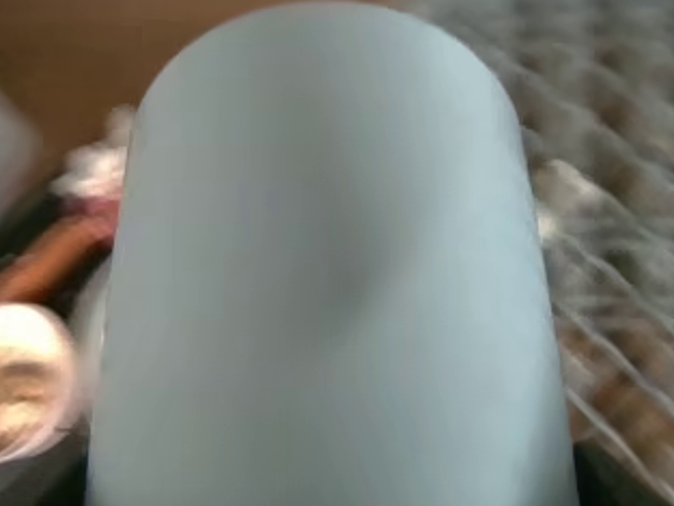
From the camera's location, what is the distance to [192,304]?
0.081 m

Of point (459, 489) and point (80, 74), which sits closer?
point (459, 489)

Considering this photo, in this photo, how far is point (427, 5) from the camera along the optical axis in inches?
21.66

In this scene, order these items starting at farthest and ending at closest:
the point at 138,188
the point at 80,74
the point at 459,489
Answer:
the point at 80,74, the point at 138,188, the point at 459,489

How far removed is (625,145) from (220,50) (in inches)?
18.10

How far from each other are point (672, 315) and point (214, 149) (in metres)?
0.428

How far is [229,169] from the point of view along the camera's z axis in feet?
0.286

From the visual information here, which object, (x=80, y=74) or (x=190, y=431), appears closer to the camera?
(x=190, y=431)

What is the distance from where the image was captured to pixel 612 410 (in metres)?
0.441

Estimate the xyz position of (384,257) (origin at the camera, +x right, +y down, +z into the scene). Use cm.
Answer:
(0.5, 0.0, 8.1)

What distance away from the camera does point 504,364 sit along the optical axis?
0.273 ft

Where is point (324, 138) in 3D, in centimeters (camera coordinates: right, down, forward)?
(-0.2, -1.4, 8.7)

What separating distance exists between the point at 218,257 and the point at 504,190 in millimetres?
41

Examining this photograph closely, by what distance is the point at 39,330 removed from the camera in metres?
0.528

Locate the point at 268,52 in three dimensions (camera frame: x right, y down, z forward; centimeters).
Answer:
(-0.9, -2.7, 9.2)

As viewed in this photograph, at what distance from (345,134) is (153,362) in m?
0.036

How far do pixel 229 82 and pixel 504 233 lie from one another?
4.2 centimetres

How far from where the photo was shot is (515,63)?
0.546 metres

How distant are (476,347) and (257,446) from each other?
0.089 ft

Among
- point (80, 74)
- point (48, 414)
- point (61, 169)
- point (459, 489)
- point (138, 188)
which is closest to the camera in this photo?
point (459, 489)

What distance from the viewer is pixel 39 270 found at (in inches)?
22.44

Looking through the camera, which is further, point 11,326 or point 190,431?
point 11,326

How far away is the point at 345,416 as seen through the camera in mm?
73
